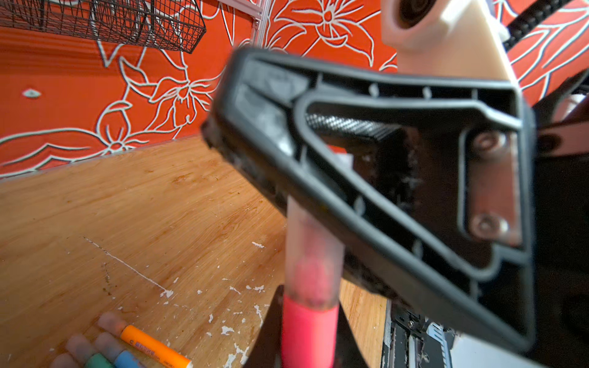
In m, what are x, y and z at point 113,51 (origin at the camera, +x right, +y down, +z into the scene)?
(-0.403, -0.252, 0.446)

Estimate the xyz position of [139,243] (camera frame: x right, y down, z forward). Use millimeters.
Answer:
(-285, 111, 367)

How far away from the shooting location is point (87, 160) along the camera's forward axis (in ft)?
1.571

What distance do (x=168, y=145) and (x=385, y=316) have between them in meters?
0.693

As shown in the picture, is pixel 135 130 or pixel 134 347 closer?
pixel 134 347

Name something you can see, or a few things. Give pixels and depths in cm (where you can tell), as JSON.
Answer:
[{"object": "frosted cap", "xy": [111, 321], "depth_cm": 27.1}, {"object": "clear pen cap", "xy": [313, 251]}, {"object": "orange pen", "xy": [152, 346], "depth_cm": 26.3}, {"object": "pink-red pen", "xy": [309, 331], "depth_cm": 5.6}]

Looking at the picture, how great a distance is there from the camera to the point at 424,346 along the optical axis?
0.398 metres

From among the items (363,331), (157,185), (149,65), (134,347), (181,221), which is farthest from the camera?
(149,65)

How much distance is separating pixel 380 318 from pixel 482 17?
0.473 metres

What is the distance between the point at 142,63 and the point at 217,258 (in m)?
0.474

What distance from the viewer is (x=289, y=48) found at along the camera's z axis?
0.737 m

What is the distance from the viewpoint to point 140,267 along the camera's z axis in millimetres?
339

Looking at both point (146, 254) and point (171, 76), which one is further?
point (171, 76)

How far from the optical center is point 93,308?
282mm

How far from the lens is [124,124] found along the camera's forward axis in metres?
0.528

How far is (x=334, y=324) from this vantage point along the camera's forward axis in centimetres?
6.1

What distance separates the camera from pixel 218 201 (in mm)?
508

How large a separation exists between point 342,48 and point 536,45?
1.554ft
